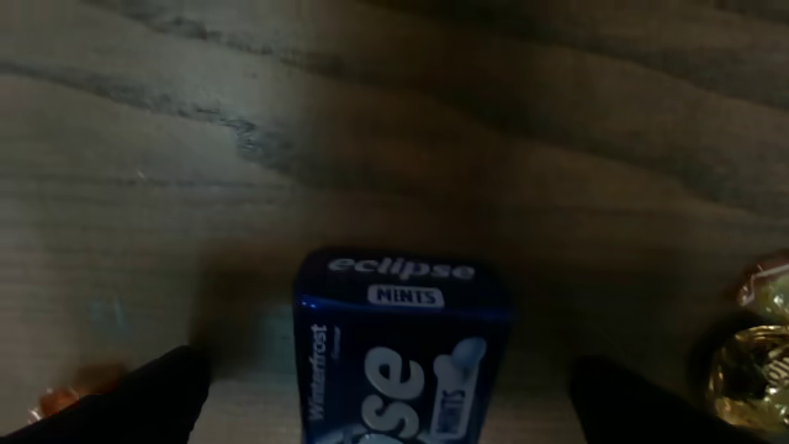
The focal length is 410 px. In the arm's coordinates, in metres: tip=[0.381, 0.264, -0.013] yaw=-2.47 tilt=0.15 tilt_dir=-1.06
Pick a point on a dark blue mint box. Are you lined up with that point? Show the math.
Dark blue mint box: pixel (401, 358)
Going straight down, the gripper lands at: (393, 349)
Gap right in the picture ≈ 0.001 m
Gap up in the picture ≈ 0.017 m (as if seen from straight overhead; perspective puts the point's pixel below the landing spot)
Picture right, in the arm's axes = (cos(yaw), sin(yaw)) = (cos(-2.47), sin(-2.47)) = (-0.783, -0.622)
Picture up, in the arm's axes = (-sin(yaw), cos(yaw)) = (0.622, -0.783)
Move = gap right × picture right + gap up × picture up = 0.001 × (-0.783, -0.622) + 0.017 × (0.622, -0.783) = (0.010, -0.014) m
Target = tip + move = (0.381, 0.264) + (0.010, -0.014) = (0.391, 0.250) m
Length of the move = √(0.010² + (-0.014)²) = 0.017 m
Lined up (within 0.02 m)? 0.017 < 0.02, so yes
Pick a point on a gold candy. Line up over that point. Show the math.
Gold candy: pixel (750, 363)
Going straight down, the gripper lands at: (393, 349)
Gap right in the picture ≈ 0.081 m
Gap up in the picture ≈ 0.005 m (as if seen from straight overhead; perspective puts the point's pixel below the landing spot)
Picture right, in the arm's axes = (cos(yaw), sin(yaw)) = (cos(-2.47), sin(-2.47)) = (-0.783, -0.622)
Picture up, in the arm's axes = (-sin(yaw), cos(yaw)) = (0.622, -0.783)
Move = gap right × picture right + gap up × picture up = 0.081 × (-0.783, -0.622) + 0.005 × (0.622, -0.783) = (-0.060, -0.054) m
Target = tip + move = (0.381, 0.264) + (-0.060, -0.054) = (0.321, 0.210) m
Length of the move = √((-0.060)² + (-0.054)²) = 0.081 m
Lined up before the move (within 0.02 m)? 0.081 ≥ 0.02, so no
